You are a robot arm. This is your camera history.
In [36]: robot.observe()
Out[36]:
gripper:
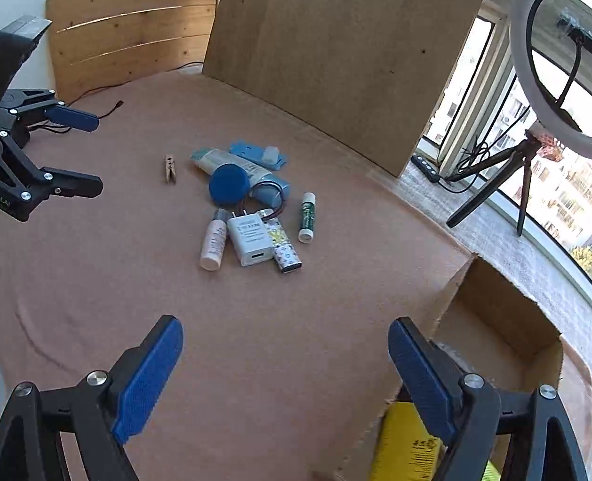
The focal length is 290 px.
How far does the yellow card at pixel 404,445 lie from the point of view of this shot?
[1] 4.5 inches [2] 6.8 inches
[2] 6.8 inches

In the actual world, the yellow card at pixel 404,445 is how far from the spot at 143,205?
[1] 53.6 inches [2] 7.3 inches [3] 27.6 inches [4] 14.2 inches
[4] 14.2 inches

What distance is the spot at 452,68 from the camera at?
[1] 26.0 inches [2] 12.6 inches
[2] 12.6 inches

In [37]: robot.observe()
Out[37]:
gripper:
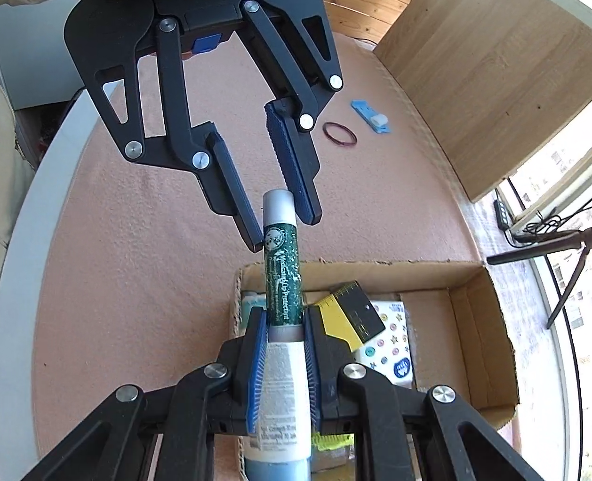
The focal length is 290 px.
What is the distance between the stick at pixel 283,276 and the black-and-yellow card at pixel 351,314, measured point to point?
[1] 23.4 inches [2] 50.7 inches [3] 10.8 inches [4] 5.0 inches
[4] 5.0 inches

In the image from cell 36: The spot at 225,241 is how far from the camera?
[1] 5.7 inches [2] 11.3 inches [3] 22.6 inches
[2] 11.3 inches

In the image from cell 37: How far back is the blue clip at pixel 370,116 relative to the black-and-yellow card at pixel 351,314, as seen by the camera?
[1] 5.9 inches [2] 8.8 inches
[2] 8.8 inches

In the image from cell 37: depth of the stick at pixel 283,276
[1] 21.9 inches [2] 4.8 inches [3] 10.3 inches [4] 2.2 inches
[2] 4.8 inches

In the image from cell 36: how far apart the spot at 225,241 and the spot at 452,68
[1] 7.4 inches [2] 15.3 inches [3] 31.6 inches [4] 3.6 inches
[2] 15.3 inches

